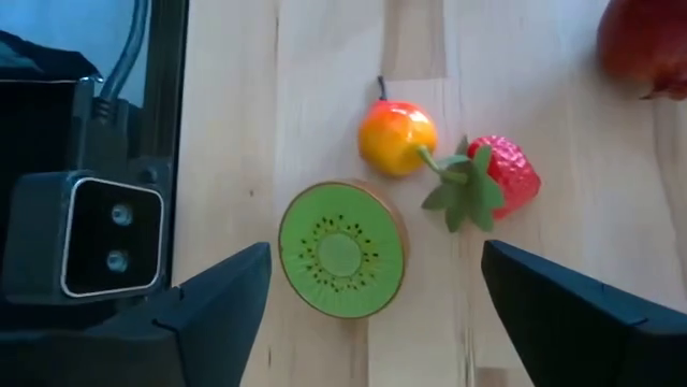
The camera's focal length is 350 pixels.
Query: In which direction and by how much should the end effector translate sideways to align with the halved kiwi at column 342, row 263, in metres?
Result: 0.013 metres to the left, approximately.
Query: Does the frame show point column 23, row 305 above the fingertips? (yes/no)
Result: No.
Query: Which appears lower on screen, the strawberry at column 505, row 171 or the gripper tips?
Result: In the image, the gripper tips appear lower than the strawberry at column 505, row 171.
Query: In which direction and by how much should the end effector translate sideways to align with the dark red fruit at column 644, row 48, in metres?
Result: 0.095 metres to the right, approximately.
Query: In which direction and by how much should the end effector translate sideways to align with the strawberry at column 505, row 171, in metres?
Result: 0.045 metres to the right, approximately.
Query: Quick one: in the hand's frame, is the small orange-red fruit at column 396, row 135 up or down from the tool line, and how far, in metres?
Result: Shift 0.029 metres up.
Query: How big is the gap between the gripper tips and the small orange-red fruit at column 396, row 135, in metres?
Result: My estimate: 0.049 metres.
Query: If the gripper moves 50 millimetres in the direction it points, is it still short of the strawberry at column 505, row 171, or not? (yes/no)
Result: No.
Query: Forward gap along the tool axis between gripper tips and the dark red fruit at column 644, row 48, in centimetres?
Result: 3.9 centimetres.
